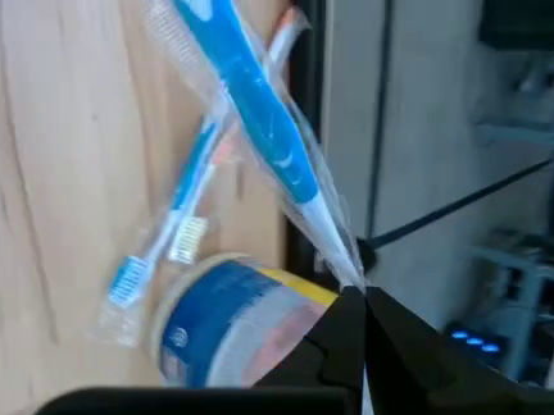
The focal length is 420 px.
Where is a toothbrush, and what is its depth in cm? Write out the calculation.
Pixel: (259, 96)
Edge pixels: (256, 147), (296, 124)
Span in the image = √((296 - 256)² + (147 - 124)²) = 46 px
Physical span ≈ 1.1 cm
Distance from the camera = focal length · physical span / span in the image = 420 · 1.1 / 46 = 10.0 cm
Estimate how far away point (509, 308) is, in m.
3.45
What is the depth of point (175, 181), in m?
0.25
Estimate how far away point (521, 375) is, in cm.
339.6
